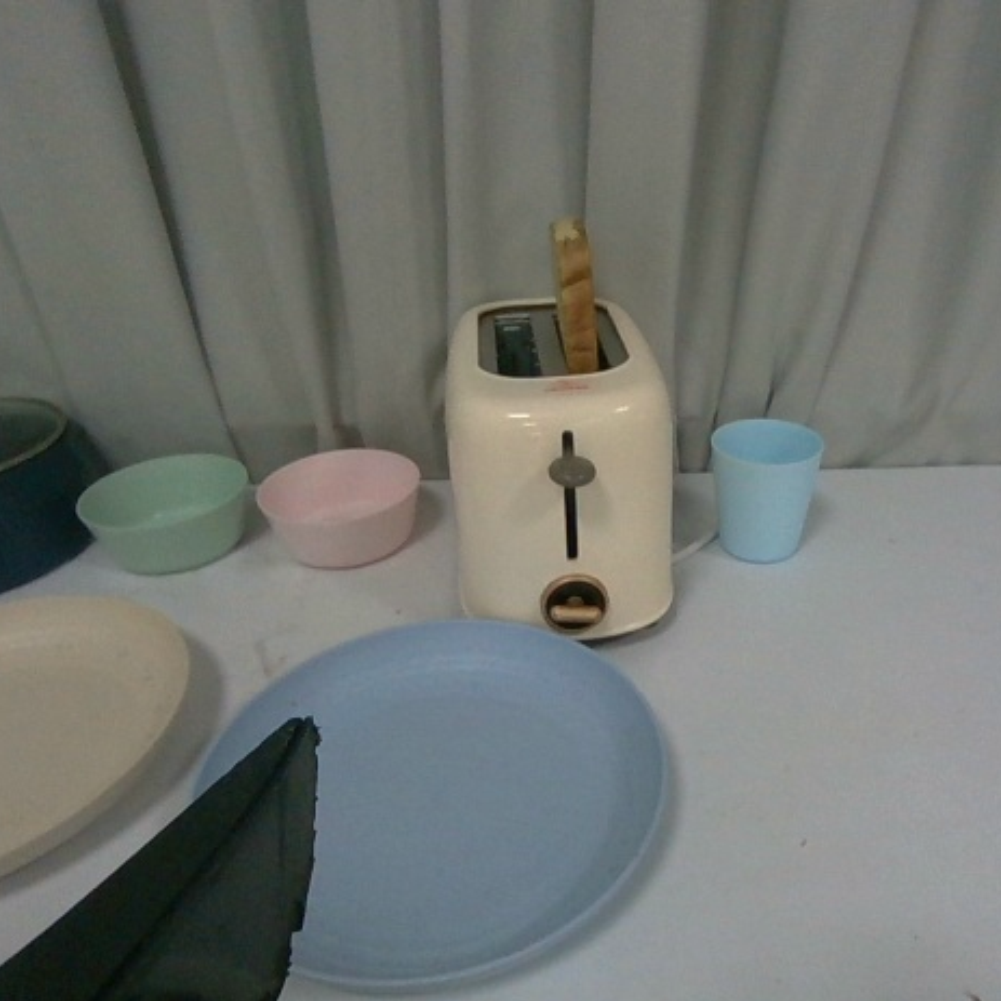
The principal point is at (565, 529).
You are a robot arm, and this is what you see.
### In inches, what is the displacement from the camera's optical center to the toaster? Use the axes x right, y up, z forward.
(-0.1, 1.5, 18.0)

